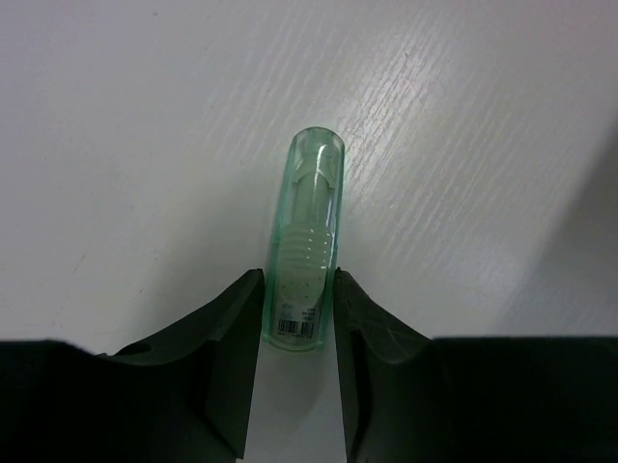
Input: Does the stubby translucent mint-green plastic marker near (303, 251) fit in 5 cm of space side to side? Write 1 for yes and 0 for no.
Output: 1
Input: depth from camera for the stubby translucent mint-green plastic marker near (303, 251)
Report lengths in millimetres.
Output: 140 mm
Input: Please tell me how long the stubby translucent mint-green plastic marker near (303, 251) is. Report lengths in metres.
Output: 0.086 m
